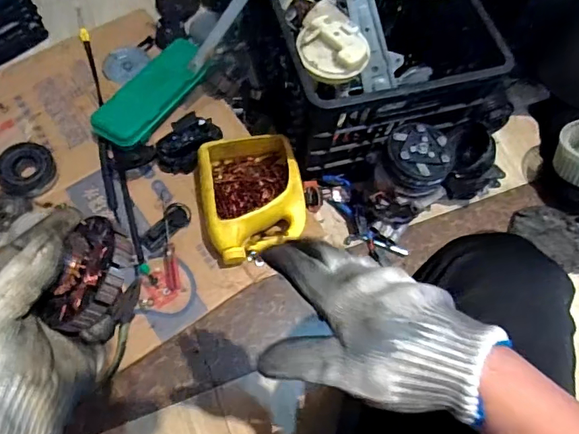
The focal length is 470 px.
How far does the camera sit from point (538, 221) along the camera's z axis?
81.9 centimetres

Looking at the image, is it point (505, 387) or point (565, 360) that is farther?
point (565, 360)

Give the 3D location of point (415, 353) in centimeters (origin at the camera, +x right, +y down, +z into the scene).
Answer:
(6.9, 7.5, 25.7)

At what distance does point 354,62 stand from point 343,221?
31.3 cm

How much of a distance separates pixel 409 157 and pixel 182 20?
657 mm

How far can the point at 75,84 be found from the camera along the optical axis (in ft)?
3.384

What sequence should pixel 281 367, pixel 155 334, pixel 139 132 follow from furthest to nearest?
pixel 139 132 → pixel 155 334 → pixel 281 367

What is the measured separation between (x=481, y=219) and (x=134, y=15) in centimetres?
90.0

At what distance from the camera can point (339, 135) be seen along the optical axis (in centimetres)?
83.3

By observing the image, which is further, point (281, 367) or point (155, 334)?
point (155, 334)

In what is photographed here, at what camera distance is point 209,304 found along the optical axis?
2.739 feet

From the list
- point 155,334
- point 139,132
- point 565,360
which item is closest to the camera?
point 565,360

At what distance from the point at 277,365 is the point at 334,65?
0.594 m

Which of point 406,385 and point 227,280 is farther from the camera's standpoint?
point 227,280

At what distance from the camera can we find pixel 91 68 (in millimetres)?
1057

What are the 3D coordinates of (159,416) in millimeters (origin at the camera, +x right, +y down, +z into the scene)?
(-215, 330, 761)

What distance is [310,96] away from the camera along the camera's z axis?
2.351 ft

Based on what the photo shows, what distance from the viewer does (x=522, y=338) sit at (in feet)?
1.293

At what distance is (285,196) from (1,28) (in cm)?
71.9

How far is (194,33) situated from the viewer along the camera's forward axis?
109.2 cm

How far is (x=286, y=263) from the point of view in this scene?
1.070 feet

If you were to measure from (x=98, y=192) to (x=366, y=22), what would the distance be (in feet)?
1.974

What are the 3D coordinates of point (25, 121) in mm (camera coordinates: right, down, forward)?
(-546, -197, 972)
